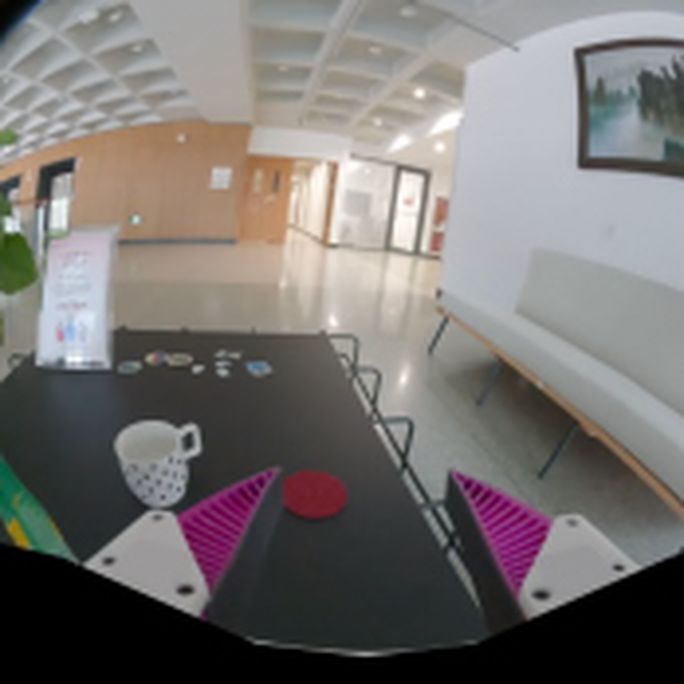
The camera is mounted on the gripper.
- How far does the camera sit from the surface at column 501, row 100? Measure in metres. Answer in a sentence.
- The surface at column 501, row 100 appears at a camera distance of 2.43 metres.
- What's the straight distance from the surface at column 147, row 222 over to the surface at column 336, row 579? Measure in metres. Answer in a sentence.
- The distance separating the surface at column 147, row 222 and the surface at column 336, row 579 is roughly 8.16 metres.
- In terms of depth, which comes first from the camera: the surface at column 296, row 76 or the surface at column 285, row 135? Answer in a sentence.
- Looking at the surface at column 296, row 76 and the surface at column 285, row 135, the camera sits closer to the surface at column 296, row 76.
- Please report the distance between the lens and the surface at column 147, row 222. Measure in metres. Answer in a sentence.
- The surface at column 147, row 222 has a depth from the camera of 6.50 metres.
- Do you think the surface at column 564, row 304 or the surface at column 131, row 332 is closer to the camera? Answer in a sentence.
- Of the two, the surface at column 564, row 304 and the surface at column 131, row 332, the one nearest the camera is the surface at column 131, row 332.
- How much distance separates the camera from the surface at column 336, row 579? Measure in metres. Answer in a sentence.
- The camera sees the surface at column 336, row 579 at a depth of 0.30 metres.
